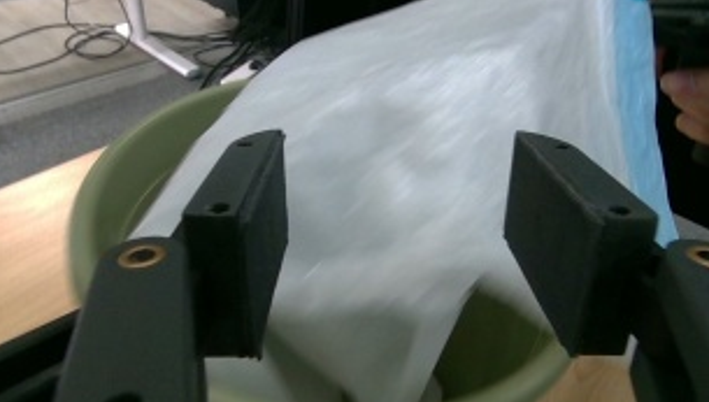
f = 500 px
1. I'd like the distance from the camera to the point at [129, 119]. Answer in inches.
It's 63.4 inches away.
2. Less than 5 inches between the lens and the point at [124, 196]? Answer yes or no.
No.
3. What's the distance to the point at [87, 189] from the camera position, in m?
The camera is 0.202 meters from the point at [87, 189].
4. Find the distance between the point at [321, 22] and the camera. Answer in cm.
The point at [321, 22] sits about 165.0 centimeters away.
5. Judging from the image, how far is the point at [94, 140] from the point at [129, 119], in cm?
My estimate is 13.7 centimeters.
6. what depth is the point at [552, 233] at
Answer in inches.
The point at [552, 233] sits about 3.5 inches away.
